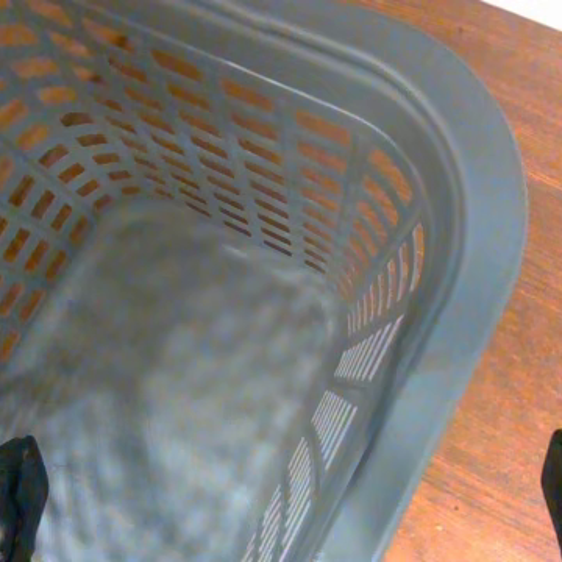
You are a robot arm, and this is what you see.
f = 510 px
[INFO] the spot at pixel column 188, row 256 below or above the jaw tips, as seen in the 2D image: above
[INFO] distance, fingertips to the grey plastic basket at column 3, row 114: 11.7 in
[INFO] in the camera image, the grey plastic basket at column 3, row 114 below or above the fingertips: above
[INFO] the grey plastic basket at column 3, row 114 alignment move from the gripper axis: left: 6.9 in, up: 1.2 in
